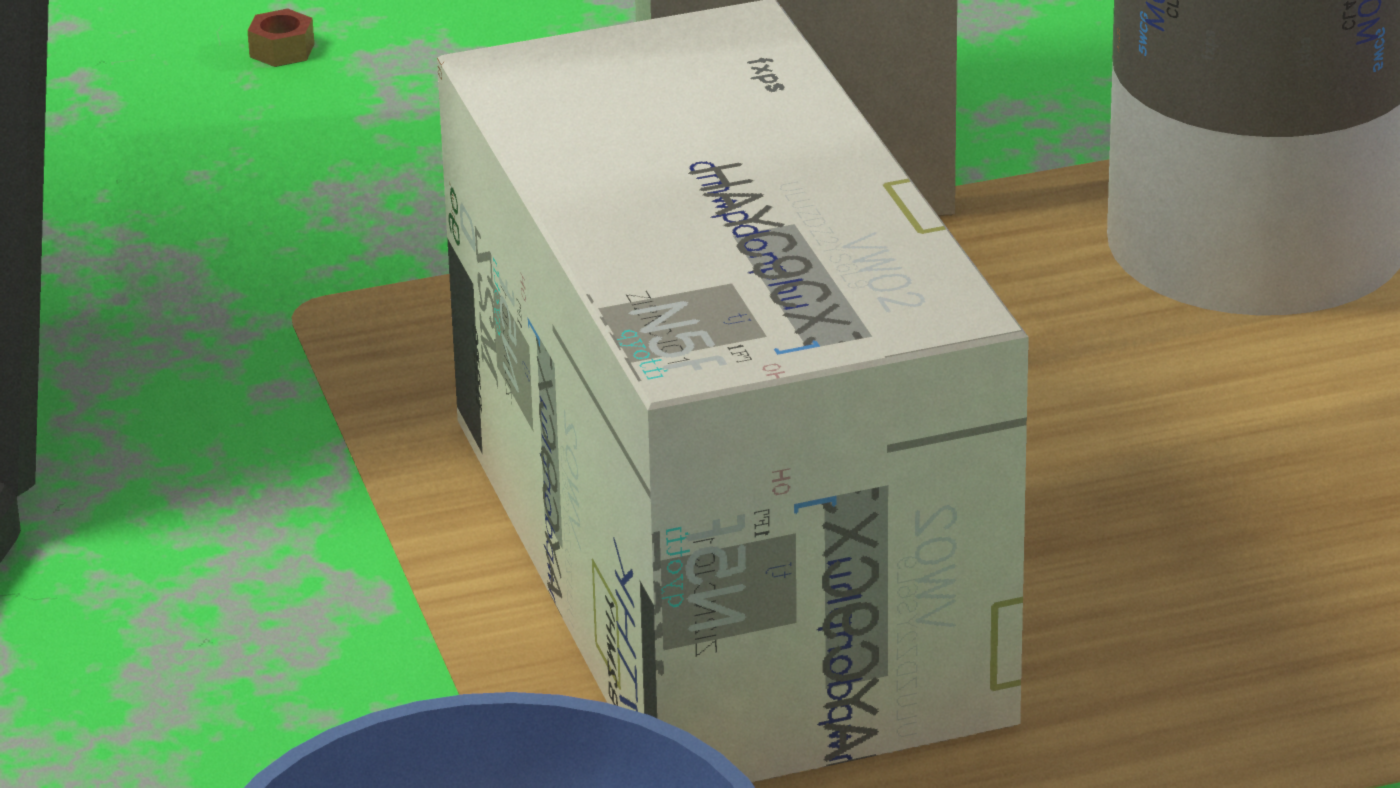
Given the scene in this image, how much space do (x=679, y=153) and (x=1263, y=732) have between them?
0.14m

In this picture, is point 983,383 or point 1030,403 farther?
point 1030,403

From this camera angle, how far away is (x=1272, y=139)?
34.73 inches

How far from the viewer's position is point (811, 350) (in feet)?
2.44

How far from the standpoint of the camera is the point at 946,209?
3.073ft

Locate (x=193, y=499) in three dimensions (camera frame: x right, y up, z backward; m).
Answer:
(-0.094, -0.020, -0.857)

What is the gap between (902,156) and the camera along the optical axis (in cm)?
92.9

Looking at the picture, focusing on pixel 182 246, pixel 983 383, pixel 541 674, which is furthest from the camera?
pixel 182 246

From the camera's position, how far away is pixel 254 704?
31.57 inches

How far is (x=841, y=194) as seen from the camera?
0.79 m

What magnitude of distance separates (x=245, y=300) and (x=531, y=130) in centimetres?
12.7

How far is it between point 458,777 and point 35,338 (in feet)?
0.47

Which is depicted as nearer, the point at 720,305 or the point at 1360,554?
the point at 720,305

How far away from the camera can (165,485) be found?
2.824ft

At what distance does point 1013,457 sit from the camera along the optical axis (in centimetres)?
76.0

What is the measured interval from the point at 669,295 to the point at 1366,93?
0.605ft

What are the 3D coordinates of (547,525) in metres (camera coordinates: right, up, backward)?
(-0.027, -0.023, -0.817)

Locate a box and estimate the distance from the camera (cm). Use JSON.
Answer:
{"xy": [736, 389], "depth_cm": 73.6}
